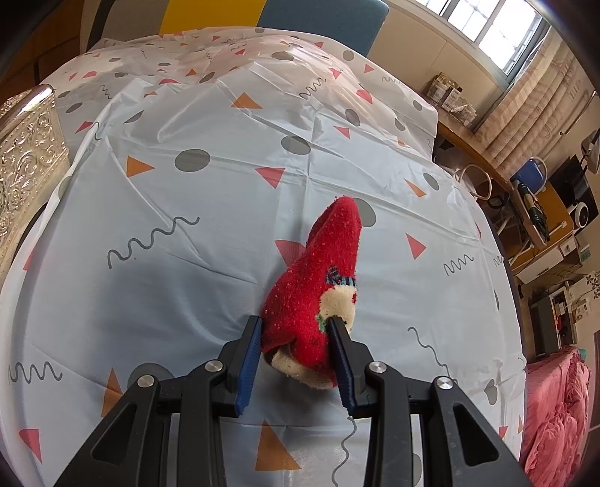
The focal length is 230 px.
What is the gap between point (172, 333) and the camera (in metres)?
0.10

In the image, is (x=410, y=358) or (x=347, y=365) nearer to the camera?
(x=347, y=365)

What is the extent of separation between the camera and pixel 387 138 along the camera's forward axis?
30.0 centimetres

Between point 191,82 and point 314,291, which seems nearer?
point 314,291

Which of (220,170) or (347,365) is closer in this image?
(347,365)

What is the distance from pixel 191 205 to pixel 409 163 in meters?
0.28

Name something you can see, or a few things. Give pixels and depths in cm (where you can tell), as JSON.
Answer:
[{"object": "red fuzzy sock", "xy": [318, 284], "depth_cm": 11.0}, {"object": "patterned tablecloth", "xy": [187, 224], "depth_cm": 13.8}, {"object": "silver ornate box", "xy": [26, 150]}]

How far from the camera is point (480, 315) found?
0.18 meters

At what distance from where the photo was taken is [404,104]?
416 mm

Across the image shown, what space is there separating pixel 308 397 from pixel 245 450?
46 millimetres

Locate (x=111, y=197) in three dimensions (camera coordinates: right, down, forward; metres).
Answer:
(-0.138, -0.049, 0.129)

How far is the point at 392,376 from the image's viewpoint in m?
0.07

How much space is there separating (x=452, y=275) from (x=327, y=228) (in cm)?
16.6

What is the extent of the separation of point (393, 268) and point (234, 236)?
4.79 inches

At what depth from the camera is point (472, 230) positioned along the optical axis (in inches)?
9.72

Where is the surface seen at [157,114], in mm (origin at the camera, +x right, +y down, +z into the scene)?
(-135, -146, 163)

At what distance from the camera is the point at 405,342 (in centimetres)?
14.3

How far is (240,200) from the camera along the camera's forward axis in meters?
0.16
